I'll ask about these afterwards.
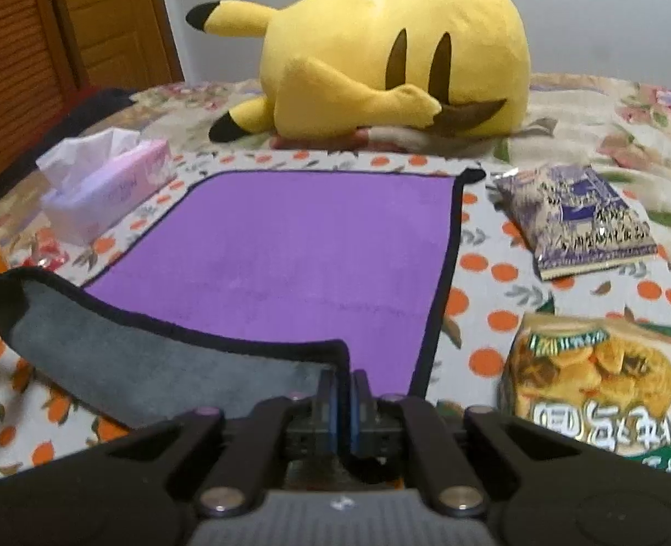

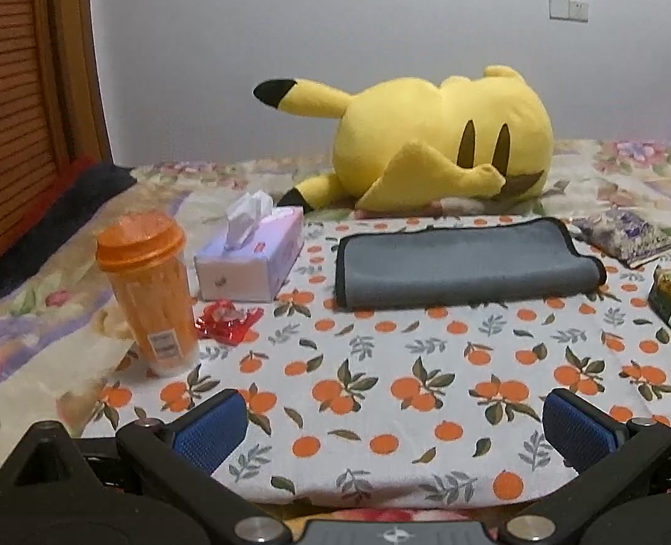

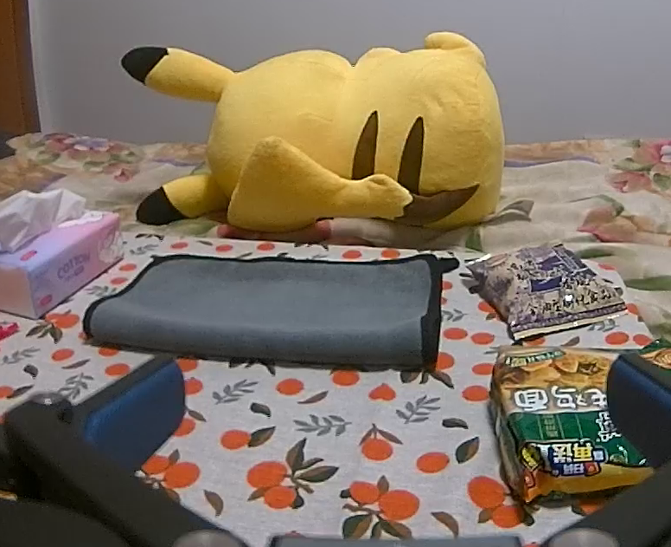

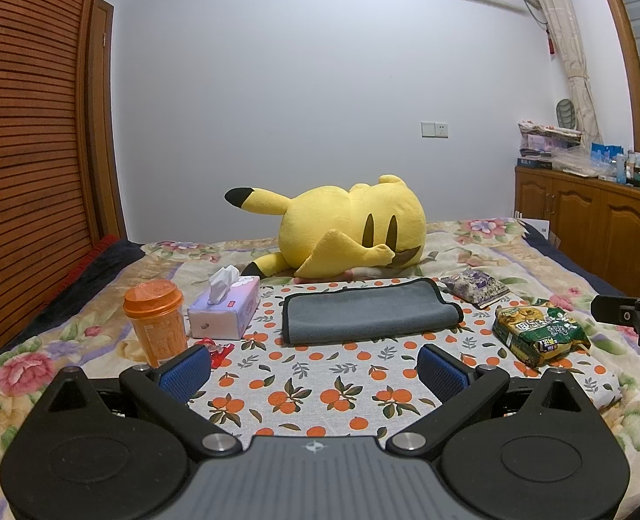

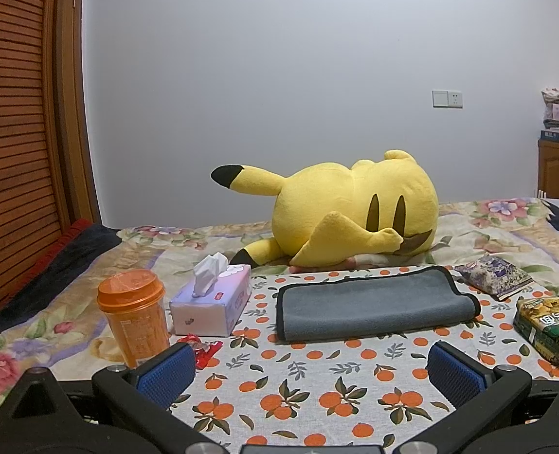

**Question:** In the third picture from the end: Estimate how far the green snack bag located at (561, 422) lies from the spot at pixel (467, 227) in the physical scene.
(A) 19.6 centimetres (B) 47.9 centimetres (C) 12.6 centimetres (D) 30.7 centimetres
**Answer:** B

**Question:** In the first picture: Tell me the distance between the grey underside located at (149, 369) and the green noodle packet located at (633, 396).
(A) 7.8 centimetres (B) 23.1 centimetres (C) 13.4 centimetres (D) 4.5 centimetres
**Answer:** B

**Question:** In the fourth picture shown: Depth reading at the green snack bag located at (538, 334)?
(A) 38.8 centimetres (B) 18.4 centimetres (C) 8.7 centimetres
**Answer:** A

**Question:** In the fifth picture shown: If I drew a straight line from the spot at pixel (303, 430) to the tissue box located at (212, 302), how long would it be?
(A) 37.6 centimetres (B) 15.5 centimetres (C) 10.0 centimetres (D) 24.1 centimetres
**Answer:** D

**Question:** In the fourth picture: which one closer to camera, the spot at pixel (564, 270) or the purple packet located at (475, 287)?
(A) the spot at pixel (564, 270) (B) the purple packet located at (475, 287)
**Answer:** B

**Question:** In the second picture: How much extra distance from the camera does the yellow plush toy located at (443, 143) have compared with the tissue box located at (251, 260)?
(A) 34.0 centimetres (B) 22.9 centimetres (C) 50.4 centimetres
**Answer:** B

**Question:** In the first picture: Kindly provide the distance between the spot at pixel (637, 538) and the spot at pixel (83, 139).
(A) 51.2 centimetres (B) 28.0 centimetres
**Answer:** A

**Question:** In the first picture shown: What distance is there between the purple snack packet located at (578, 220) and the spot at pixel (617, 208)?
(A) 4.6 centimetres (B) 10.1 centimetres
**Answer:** A

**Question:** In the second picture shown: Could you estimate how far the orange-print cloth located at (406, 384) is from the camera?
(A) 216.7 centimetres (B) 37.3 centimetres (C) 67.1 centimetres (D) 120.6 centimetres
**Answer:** B

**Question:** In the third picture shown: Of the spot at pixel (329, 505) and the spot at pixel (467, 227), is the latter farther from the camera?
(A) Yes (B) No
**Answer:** A

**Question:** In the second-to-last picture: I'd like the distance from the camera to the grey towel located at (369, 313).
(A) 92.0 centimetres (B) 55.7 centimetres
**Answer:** B

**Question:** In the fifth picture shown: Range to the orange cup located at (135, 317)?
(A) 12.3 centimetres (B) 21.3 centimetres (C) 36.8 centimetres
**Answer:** C

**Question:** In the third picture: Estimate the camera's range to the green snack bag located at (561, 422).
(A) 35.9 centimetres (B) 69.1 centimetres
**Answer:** A

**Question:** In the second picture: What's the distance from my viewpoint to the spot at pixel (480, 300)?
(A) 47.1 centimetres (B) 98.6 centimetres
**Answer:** A

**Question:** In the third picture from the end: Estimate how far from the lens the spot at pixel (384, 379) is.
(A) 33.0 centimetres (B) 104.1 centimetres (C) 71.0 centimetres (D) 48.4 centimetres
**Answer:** D

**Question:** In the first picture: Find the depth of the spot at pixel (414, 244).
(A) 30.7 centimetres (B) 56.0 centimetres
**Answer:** A

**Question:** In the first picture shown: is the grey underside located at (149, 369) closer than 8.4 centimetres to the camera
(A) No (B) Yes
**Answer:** A

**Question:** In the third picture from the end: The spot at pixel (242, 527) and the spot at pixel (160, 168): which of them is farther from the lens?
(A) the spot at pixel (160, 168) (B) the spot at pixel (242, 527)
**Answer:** A

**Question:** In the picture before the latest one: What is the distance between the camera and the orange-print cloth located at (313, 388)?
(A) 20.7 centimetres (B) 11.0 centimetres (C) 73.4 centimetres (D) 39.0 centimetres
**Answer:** D

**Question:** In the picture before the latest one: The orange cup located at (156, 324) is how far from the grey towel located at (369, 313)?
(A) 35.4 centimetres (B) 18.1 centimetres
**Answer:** A

